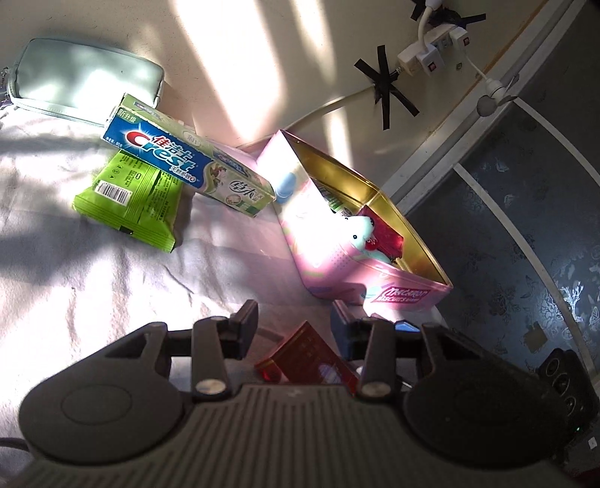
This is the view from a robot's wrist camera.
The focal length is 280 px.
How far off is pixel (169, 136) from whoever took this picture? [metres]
0.215 m
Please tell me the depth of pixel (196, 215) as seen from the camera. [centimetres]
26.3 cm
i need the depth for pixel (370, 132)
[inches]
21.8 in
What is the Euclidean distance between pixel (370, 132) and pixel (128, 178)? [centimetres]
50.2 cm
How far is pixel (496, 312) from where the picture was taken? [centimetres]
50.8 cm
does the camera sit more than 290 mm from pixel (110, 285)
no
